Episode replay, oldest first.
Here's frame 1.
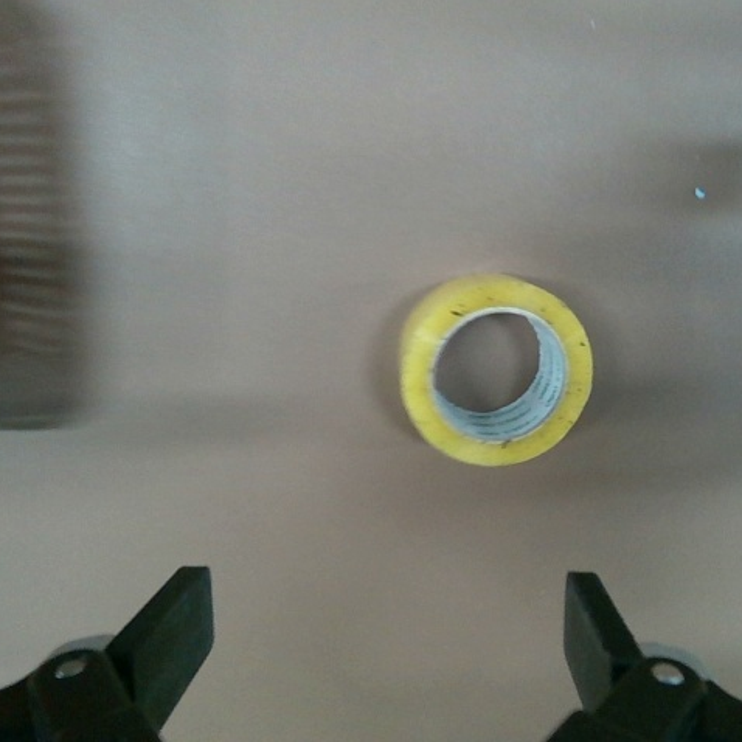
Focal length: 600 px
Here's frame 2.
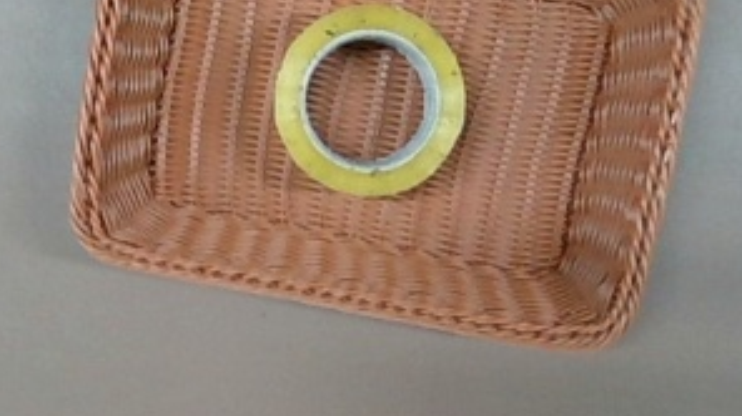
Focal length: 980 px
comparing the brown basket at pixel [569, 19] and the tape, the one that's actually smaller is the tape.
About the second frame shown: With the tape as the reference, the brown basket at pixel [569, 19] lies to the right in the picture.
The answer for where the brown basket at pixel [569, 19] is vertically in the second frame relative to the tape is up.
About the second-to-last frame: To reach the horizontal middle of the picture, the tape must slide left.
